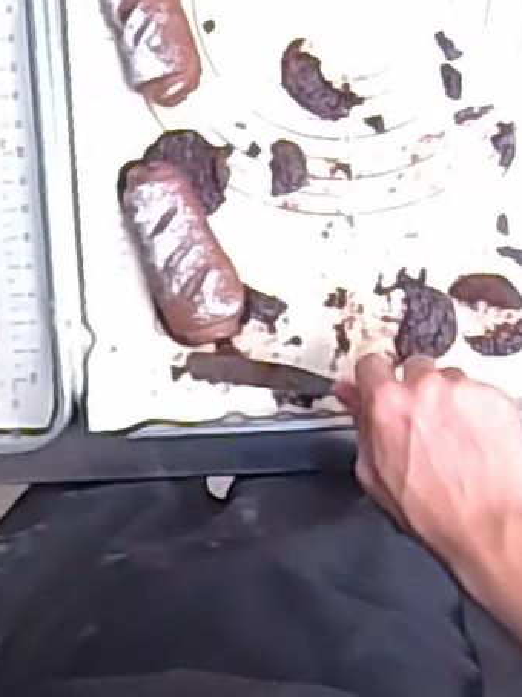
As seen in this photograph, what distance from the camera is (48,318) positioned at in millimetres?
728

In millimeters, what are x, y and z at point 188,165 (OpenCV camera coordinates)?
(-50, -125, 719)

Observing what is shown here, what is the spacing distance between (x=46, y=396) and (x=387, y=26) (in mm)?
344

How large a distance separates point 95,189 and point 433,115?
0.233 meters

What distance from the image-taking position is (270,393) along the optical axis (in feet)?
2.439

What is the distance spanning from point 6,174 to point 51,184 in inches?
1.56

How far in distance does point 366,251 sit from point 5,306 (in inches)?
9.94

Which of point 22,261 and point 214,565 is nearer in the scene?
point 214,565

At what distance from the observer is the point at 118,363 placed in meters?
0.743

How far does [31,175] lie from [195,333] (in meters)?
0.158

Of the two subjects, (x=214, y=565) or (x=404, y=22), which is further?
(x=404, y=22)

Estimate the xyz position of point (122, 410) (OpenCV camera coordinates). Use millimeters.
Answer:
(-96, 42, 744)

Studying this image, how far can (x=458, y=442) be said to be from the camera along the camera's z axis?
0.590m

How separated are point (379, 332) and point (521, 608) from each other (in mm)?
238

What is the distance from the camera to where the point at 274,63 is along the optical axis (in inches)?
27.82

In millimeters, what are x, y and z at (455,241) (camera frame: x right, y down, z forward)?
(131, -72, 720)

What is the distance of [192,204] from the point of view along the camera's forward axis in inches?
28.29

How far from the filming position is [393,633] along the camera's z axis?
1.642 ft

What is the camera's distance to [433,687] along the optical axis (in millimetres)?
490

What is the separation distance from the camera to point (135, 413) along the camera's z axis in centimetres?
74.8
